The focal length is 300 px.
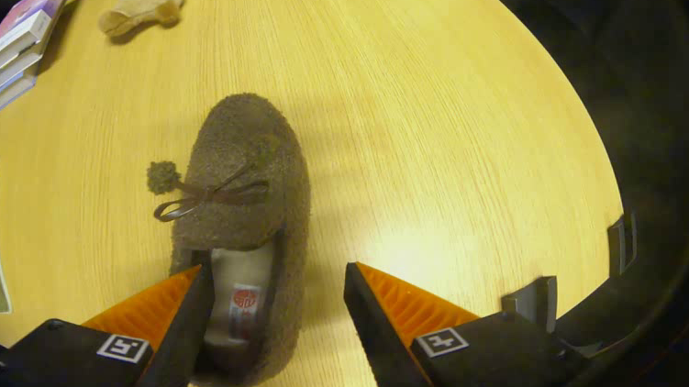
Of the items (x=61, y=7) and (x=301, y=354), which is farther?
(x=61, y=7)

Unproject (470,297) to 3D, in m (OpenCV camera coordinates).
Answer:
(0.109, 0.102, 0.225)

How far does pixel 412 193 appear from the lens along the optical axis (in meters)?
0.245

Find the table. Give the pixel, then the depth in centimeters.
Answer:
[419, 113], 26.6 centimeters

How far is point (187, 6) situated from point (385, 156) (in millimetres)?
355

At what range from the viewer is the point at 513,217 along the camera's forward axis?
9.64 inches

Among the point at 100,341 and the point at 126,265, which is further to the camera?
the point at 126,265

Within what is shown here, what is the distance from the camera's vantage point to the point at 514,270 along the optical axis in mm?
233

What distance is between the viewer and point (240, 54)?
0.274m

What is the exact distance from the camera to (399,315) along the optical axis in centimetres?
10.7

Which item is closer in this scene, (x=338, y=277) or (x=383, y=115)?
(x=338, y=277)

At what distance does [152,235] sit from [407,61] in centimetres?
31.3

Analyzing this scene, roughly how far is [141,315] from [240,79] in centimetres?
25.9

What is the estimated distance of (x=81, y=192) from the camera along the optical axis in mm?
221

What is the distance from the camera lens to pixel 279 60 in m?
0.274

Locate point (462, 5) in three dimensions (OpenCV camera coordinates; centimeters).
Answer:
(18.6, -28.4, 32.2)

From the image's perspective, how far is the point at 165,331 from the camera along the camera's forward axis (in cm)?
8.2

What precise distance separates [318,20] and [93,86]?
30.0cm
